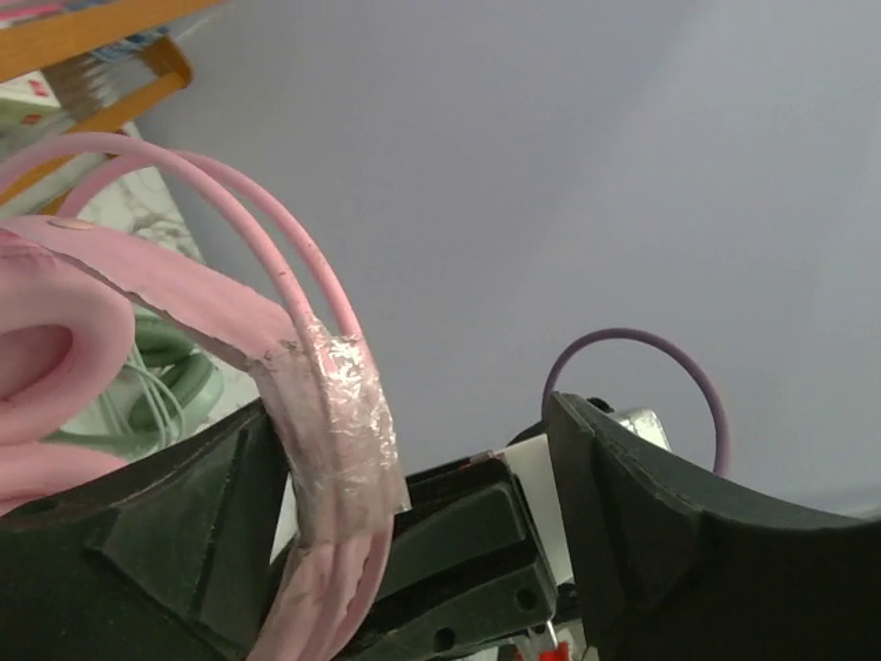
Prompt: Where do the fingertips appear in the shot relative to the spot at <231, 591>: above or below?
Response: above

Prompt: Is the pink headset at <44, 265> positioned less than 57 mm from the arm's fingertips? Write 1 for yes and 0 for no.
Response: 0

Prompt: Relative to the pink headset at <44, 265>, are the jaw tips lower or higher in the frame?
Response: lower

